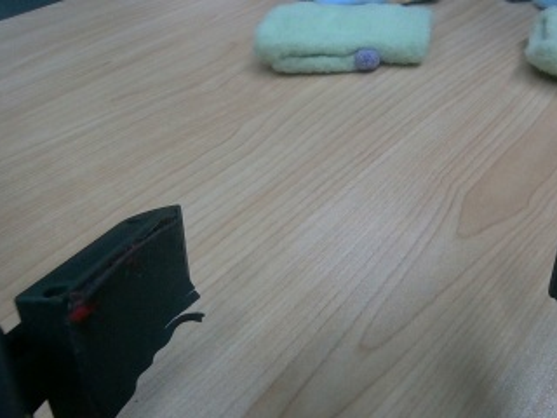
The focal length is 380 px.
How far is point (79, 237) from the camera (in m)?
0.163
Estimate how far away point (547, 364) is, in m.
0.113
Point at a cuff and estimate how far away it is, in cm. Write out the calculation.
Pixel: (340, 37)
Edges: (255, 38), (429, 38)
Apparent size = 429 - 255 = 174 px
True size ≈ 10.8 cm
Distance from the camera = focal length * true size / apparent size = 380 * 10.8 / 174 = 23.6 cm
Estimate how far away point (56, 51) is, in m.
0.304
